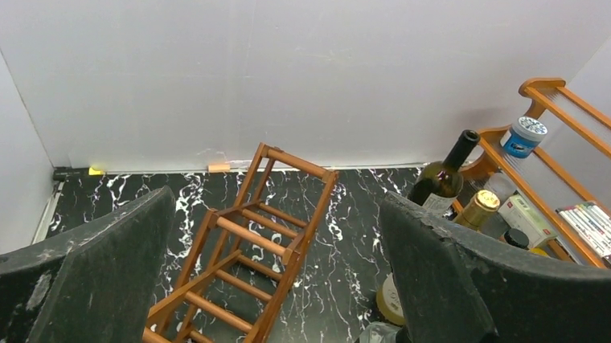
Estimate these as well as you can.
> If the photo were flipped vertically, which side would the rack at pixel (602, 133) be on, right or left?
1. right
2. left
1. right
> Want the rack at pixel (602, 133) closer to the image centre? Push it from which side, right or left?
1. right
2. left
1. right
